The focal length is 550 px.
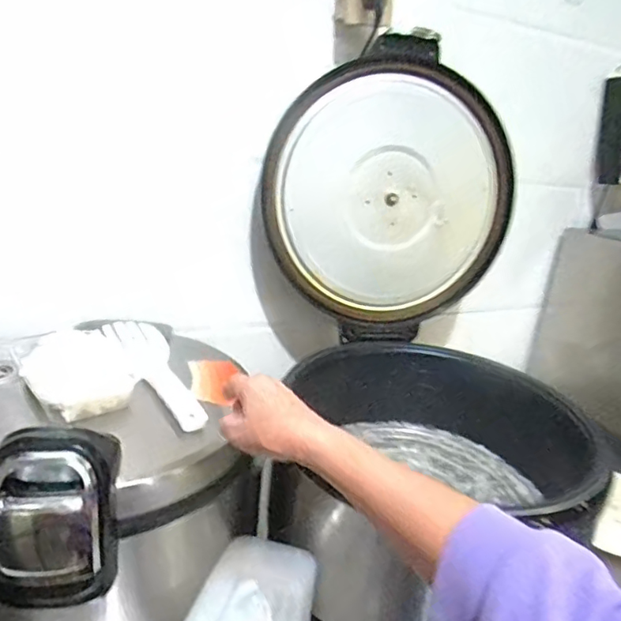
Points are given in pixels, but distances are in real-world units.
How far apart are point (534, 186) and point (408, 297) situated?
2.064 ft

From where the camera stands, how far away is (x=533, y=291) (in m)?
1.34

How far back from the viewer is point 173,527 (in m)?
0.66

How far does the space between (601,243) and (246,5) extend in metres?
0.91

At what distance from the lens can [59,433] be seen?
490mm

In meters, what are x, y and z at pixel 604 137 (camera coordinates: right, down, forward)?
(0.643, -0.378, 1.196)

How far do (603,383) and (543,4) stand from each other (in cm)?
89.0

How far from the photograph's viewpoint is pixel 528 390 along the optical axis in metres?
0.86

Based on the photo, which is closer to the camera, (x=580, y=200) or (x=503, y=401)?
(x=503, y=401)

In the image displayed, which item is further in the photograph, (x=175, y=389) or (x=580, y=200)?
(x=580, y=200)

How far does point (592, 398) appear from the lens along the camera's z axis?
1336 millimetres

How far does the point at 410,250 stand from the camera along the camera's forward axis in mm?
946

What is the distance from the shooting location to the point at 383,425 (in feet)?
3.17

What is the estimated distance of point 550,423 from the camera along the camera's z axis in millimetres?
850

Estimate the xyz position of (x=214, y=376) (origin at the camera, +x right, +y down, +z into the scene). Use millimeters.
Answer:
(-125, 86, 709)

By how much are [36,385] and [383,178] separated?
621mm

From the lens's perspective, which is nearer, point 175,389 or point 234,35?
point 175,389

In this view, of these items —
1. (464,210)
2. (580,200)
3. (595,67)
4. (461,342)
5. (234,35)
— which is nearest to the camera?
(234,35)

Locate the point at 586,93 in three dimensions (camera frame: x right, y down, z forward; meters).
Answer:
(0.602, -0.473, 1.190)

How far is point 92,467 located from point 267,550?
0.26 metres

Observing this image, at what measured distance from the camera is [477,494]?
82.6cm

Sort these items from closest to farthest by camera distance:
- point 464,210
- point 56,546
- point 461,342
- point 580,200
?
1. point 56,546
2. point 464,210
3. point 580,200
4. point 461,342

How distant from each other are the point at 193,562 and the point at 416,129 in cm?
75.7
